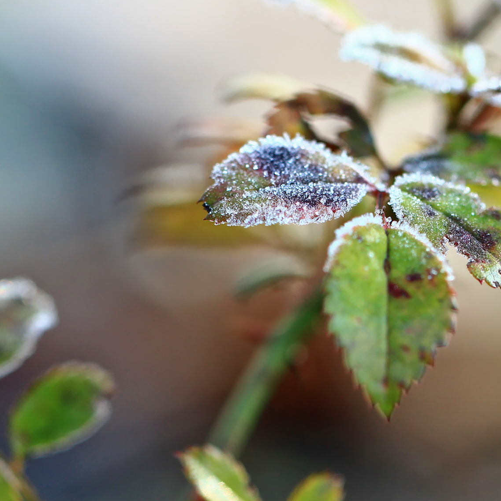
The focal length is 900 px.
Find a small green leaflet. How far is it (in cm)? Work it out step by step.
Pixel: (386, 304)
Edge pixels: (377, 216), (390, 415)
Size in pixels = √((390 - 377)² + (415 - 216)²) = 199 px
Actual size ≈ 2.5 cm
Depth = focal length · actual size / size in pixels = 900 · 2.5 / 199 = 11.3 cm
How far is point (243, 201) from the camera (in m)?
0.116
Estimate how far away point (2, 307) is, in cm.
15.6
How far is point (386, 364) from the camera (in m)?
0.111
